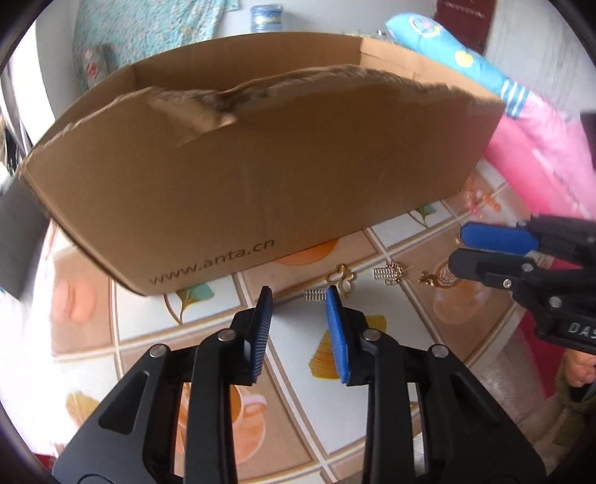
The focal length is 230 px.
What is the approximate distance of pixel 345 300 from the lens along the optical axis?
0.429 feet

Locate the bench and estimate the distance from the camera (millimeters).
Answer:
(291, 335), 117 millimeters

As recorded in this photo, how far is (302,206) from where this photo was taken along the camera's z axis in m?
0.110

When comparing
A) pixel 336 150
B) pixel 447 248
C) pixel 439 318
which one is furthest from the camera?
pixel 447 248

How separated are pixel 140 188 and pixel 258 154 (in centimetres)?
4.4

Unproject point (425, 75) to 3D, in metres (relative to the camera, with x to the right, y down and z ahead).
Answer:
(0.134, -0.171, 0.168)

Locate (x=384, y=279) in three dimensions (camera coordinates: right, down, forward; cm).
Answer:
(5.5, 2.8, 14.0)

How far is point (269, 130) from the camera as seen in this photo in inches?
2.70

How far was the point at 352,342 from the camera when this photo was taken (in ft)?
0.254

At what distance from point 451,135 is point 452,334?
12.8cm

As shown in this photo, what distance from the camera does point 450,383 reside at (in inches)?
1.90

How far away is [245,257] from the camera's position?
12.7cm

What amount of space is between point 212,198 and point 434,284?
0.147 m

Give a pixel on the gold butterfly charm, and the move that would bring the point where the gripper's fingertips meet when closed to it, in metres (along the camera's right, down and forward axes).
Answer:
(341,277), offset (0.027, -0.009, 0.009)

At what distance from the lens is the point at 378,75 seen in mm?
63

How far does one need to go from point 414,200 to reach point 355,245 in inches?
2.47

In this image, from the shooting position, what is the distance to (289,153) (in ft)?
0.264

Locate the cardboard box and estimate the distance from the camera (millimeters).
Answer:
(261,179), 85 millimeters

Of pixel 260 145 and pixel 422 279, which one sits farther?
pixel 422 279

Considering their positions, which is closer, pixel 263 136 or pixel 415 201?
pixel 263 136
